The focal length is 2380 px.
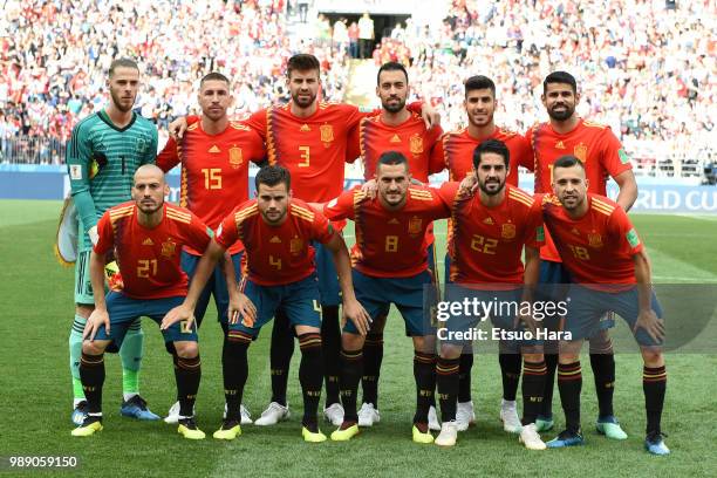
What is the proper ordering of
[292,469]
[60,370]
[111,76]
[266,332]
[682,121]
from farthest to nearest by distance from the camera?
[682,121]
[266,332]
[60,370]
[111,76]
[292,469]

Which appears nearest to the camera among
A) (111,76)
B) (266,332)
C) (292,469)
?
(292,469)

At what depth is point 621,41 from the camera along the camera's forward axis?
6706cm

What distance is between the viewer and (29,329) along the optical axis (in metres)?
21.2

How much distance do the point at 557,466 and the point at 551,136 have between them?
9.75 ft

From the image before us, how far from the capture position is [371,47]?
255 ft

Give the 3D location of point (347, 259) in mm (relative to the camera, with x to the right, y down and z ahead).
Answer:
(-64, 118, 13711)

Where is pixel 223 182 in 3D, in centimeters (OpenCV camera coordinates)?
(-86, -36, 1510)

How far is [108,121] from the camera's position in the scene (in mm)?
14781

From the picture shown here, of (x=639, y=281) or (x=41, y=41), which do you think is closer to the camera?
(x=639, y=281)

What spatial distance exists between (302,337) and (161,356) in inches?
201

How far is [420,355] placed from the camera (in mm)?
14000

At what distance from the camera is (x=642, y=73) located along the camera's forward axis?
6431 cm

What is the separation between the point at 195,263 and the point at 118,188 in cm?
67

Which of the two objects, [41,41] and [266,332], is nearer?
[266,332]

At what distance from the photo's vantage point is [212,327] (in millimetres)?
22172

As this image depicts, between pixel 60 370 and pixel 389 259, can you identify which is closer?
pixel 389 259

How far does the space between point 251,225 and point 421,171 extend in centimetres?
205

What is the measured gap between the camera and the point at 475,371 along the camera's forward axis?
59.4 ft

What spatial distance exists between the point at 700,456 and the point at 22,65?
5342 cm

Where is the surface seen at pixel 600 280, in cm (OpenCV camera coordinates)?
(139, 24, 1366)

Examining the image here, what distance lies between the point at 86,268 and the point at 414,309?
2123 mm

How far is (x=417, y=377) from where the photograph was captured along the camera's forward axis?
14.0m
